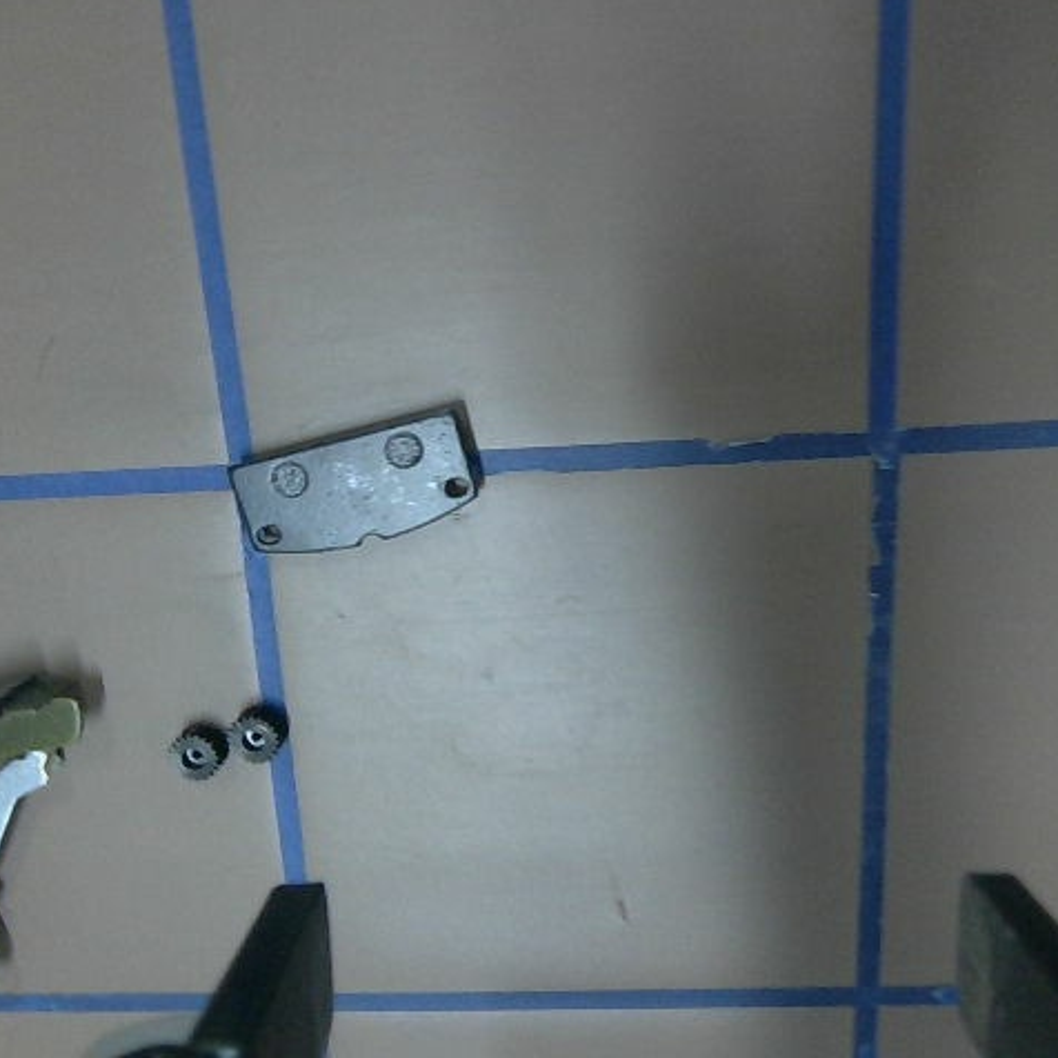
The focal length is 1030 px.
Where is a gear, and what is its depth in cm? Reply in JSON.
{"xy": [263, 730], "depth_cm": 41.1}
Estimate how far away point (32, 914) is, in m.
0.453
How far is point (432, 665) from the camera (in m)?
0.411
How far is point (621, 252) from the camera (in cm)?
36.4
